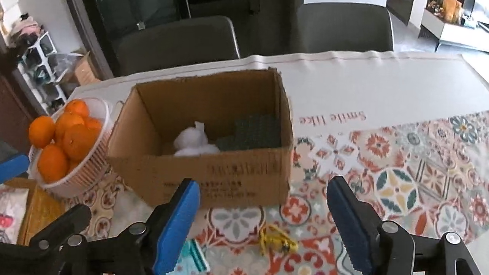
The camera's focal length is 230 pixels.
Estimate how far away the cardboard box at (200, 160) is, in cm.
34.4
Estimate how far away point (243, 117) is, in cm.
39.6
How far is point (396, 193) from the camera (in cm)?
34.0
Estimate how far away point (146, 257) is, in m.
0.06
